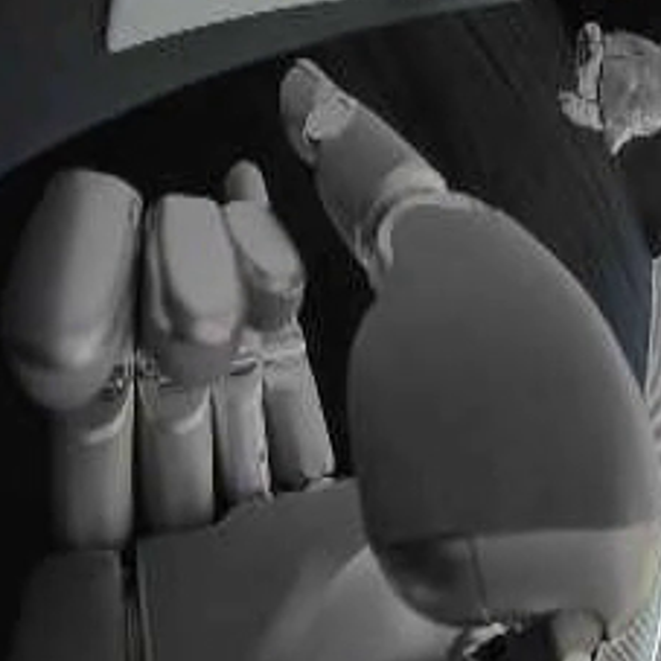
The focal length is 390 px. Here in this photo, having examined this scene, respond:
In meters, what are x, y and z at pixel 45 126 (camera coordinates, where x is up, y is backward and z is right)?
(0.080, -0.162, -0.152)

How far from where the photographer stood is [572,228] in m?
1.423

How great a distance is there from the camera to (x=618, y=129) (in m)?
0.371

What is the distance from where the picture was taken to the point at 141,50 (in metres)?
0.167

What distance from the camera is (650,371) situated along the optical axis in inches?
68.60

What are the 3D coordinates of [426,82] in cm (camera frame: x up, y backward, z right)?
(56.8, -101.4, 28.1)

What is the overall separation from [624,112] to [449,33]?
3.243 ft

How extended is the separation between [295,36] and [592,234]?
1.806 m

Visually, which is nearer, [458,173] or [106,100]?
[106,100]

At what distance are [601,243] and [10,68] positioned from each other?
2.097 m

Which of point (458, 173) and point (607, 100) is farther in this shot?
point (458, 173)

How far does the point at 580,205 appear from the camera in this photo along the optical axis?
153.2cm

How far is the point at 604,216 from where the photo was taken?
1702mm

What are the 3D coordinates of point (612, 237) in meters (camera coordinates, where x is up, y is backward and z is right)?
(0.351, -1.739, 1.509)

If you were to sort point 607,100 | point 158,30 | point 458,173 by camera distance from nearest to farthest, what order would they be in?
point 158,30, point 607,100, point 458,173

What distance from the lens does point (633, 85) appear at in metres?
0.350

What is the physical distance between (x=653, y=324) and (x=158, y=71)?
270.4 cm

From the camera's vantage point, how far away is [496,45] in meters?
1.332

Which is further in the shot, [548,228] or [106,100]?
[548,228]

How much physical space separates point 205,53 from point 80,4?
10.8 centimetres

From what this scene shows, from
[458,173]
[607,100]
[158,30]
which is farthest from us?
[458,173]

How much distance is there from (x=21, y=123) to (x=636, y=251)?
9.162 ft

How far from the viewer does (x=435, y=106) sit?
3.339 ft
